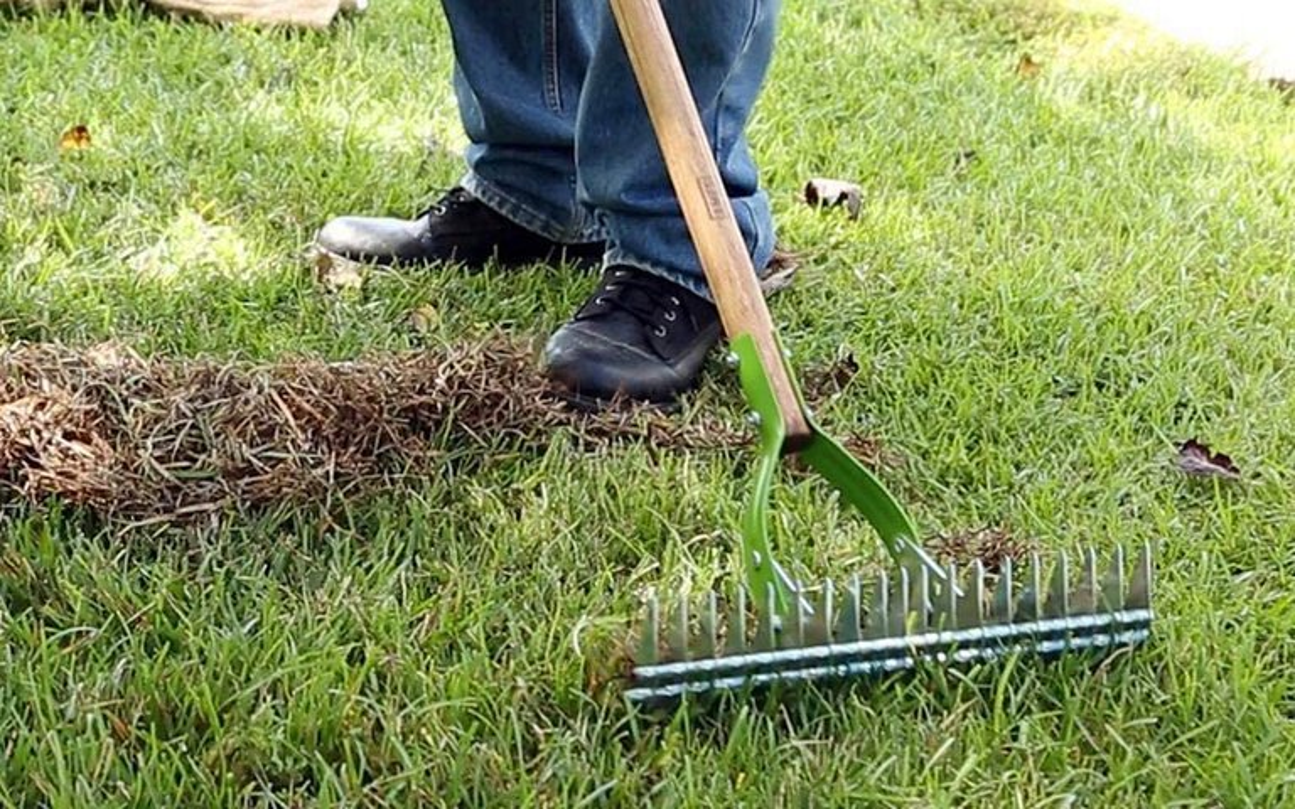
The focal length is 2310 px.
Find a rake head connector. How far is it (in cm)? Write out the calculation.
Pixel: (894, 627)
Edges: (636, 658), (1147, 597)
Span in pixels = √((1147 - 636)² + (658 - 597)²) = 515 px
Actual span ≈ 34.2 cm
Depth = focal length · actual span / span in pixels = 2310 · 34.2 / 515 = 153.4 cm
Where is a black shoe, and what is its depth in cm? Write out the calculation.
Pixel: (447, 236)
Edges: (319, 233), (602, 243)
Span in pixels = √((602 - 319)² + (243 - 233)²) = 283 px
Actual span ≈ 26.4 cm
Depth = focal length · actual span / span in pixels = 2310 · 26.4 / 283 = 215.5 cm
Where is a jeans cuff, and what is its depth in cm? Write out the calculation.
Pixel: (528, 213)
Edges: (459, 181), (601, 240)
Span in pixels = √((601 - 459)² + (240 - 181)²) = 154 px
Actual span ≈ 14.3 cm
Depth = focal length · actual span / span in pixels = 2310 · 14.3 / 154 = 214.5 cm
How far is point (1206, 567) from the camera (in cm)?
170.9
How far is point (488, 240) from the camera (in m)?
2.151
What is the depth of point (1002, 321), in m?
2.095
